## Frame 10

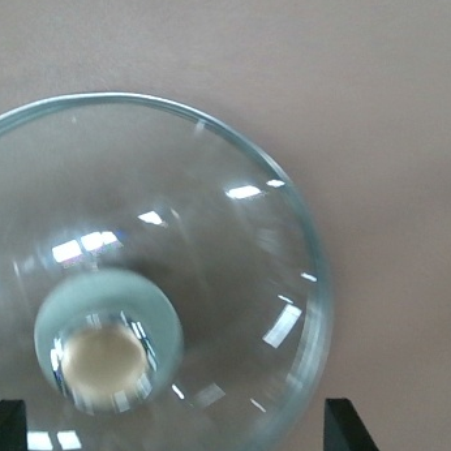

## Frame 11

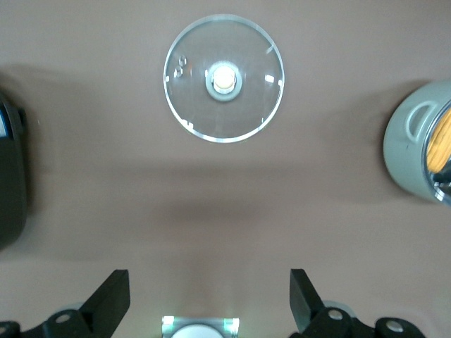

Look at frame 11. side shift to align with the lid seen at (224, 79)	right by 0.2 cm
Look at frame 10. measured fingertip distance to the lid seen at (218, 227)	12.7 cm
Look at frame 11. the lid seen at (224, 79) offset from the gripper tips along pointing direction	38.5 cm
